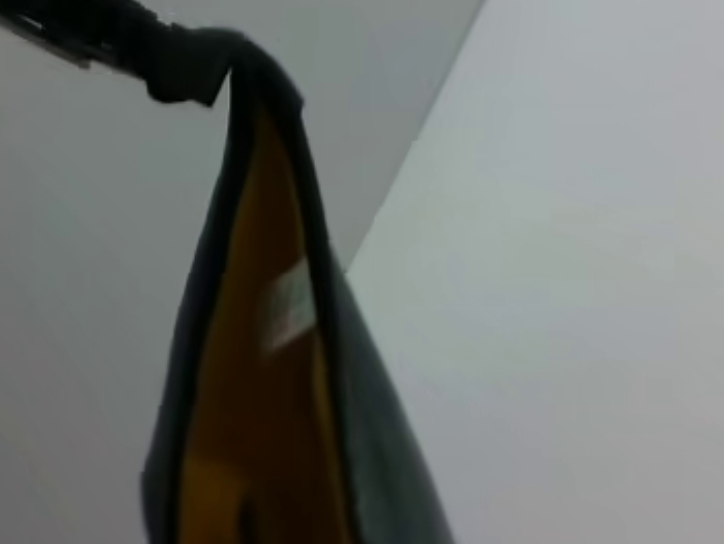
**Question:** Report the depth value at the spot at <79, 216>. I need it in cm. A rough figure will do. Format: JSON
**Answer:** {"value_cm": 70}

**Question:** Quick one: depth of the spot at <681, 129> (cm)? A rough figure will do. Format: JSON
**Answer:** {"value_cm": 70}

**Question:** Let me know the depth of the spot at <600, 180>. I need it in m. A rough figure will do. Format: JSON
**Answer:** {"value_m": 0.71}

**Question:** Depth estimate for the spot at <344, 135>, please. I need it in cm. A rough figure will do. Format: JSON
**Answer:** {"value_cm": 78}

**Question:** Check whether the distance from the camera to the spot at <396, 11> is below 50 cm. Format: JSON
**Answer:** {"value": false}

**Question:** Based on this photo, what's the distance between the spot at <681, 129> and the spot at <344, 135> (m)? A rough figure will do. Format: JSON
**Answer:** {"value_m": 0.20}

